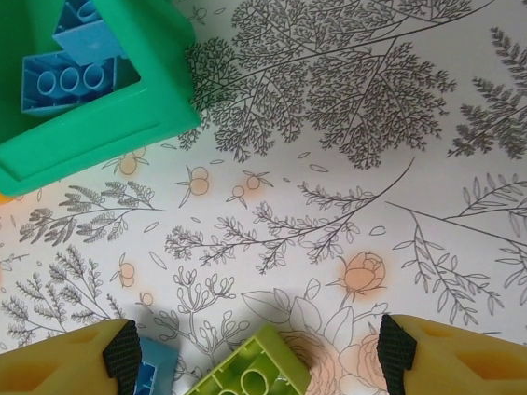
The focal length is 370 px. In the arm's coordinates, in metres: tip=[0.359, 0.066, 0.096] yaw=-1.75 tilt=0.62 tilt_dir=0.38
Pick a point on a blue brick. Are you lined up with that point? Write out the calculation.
Blue brick: pixel (150, 377)
Spot straight below the gripper: (319, 283)
Offset right in the image ≈ -0.085 m
Offset up in the image ≈ -0.049 m
Image right, in the arm's axes = (cos(yaw), sin(yaw)) = (cos(-1.75), sin(-1.75)) = (-0.178, -0.984)
Image up, in the arm's axes = (-sin(yaw), cos(yaw)) = (0.984, -0.178)
Move = offset right · image right + offset up · image up = -0.085 · (-0.178, -0.984) + (-0.049) · (0.984, -0.178) = (-0.033, 0.092) m
Goal = tip + move = (0.359, 0.066) + (-0.033, 0.092) = (0.326, 0.158) m
Length of the move = √((-0.033)² + 0.092²) = 0.098 m
Lined up (within 0.02 m)? 0.098 ≥ 0.02, so no
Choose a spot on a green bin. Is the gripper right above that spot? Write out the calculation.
Green bin: pixel (94, 129)
Spot straight below the gripper: (319, 283)
Offset right in the image ≈ -0.094 m
Offset up in the image ≈ 0.073 m
Image right, in the arm's axes = (cos(yaw), sin(yaw)) = (cos(-1.75), sin(-1.75)) = (-0.178, -0.984)
Image up, in the arm's axes = (-sin(yaw), cos(yaw)) = (0.984, -0.178)
Move = offset right · image right + offset up · image up = -0.094 · (-0.178, -0.984) + 0.073 · (0.984, -0.178) = (0.089, 0.080) m
Goal = tip + move = (0.359, 0.066) + (0.089, 0.080) = (0.448, 0.146) m
Length of the move = √(0.089² + 0.080²) = 0.120 m
Lined up (within 0.02 m)? 0.120 ≥ 0.02, so no
